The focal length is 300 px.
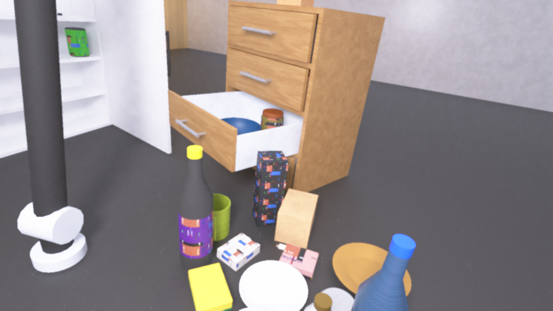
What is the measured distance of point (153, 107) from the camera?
1178 mm

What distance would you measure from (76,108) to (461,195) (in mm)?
1745

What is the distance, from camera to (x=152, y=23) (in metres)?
1.03

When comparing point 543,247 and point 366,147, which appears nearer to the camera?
point 543,247

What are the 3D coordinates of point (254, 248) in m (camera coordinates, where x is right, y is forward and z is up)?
(-0.055, 0.746, -0.234)

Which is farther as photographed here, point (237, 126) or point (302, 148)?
point (237, 126)

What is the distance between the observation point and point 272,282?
68.4cm

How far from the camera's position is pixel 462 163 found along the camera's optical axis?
1.45m

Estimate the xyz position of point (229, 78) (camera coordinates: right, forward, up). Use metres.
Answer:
(-0.184, 1.151, 0.299)

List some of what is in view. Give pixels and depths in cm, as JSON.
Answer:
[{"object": "sponge", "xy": [210, 289], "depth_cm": 62.5}, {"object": "box", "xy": [269, 186], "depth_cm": 81.0}, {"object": "bowl", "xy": [273, 287], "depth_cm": 67.4}]

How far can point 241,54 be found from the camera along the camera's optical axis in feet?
3.49

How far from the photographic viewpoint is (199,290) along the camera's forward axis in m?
0.62

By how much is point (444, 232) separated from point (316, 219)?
40.6 centimetres

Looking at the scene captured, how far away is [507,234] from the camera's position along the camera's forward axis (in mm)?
957

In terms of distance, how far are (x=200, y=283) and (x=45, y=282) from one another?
0.33m

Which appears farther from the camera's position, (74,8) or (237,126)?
(74,8)

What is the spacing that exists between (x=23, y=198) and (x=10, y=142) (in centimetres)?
42.7

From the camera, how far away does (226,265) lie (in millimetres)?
721
